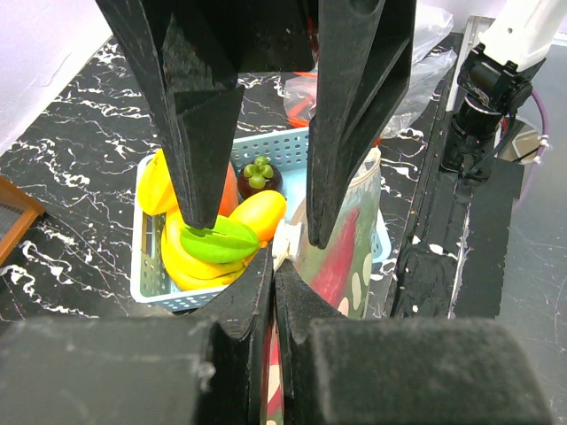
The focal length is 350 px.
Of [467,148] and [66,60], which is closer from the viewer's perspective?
[467,148]

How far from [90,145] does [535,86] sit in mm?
784

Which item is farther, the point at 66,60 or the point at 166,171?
the point at 66,60

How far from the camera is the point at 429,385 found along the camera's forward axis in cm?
2.9

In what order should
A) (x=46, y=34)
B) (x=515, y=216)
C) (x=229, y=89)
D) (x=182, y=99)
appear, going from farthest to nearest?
(x=46, y=34) > (x=515, y=216) > (x=229, y=89) > (x=182, y=99)

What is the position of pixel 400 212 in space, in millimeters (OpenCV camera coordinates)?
(176, -4, 498)

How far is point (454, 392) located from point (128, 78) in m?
0.79

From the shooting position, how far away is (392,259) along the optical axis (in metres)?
0.47

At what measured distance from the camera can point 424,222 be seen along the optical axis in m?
0.49

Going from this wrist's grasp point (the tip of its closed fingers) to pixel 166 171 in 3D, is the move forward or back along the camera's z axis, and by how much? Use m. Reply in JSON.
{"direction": "forward", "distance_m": 0.282}

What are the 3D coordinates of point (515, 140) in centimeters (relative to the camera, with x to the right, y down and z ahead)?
(37.5, -11.8, 54.1)

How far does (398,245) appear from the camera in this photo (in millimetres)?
474

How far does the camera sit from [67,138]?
0.63 metres

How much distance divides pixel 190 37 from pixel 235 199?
1.237 feet

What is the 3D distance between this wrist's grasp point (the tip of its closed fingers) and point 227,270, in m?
0.28

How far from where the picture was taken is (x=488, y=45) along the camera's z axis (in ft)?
1.39

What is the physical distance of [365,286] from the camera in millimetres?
299

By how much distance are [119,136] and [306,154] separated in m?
0.35

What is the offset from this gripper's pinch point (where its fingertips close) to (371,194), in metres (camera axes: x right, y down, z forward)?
(0.076, -0.035, 0.125)

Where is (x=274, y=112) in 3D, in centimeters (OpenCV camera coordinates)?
(-0.5, -18.0, 61.3)

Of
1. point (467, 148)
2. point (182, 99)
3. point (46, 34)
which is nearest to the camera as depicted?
point (182, 99)

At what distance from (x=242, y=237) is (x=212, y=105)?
0.26 meters

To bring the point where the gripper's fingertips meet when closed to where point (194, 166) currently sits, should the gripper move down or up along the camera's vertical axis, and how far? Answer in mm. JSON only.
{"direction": "up", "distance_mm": 37}

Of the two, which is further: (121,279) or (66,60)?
(66,60)

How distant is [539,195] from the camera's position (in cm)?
49.2

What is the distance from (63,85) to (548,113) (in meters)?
0.90

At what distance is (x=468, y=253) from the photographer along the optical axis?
18.05 inches
